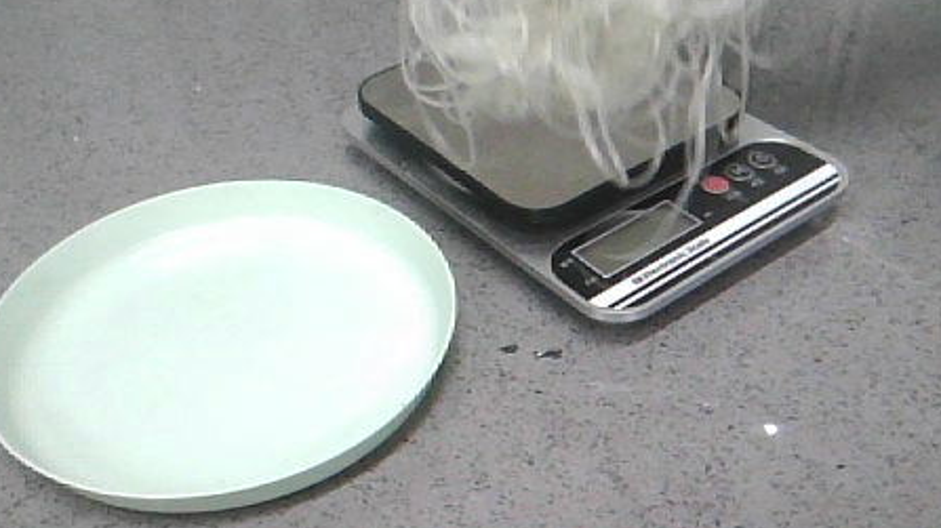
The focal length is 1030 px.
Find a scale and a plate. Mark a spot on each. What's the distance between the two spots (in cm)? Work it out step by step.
Scale: pixel (619, 253), depth ≈ 41.6 cm
Plate: pixel (217, 343), depth ≈ 41.7 cm
Difference across the image ≈ 16.6 cm
Depth difference = 41.7 - 41.6 = 0.1 cm
Straight-line distance = sqrt(difference across the image^2 + depth difference^2) = sqrt(16.6^2 + 0.1^2) = 16.6 cm
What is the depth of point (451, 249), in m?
0.457
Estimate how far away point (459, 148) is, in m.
0.448
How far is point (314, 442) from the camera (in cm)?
37.6
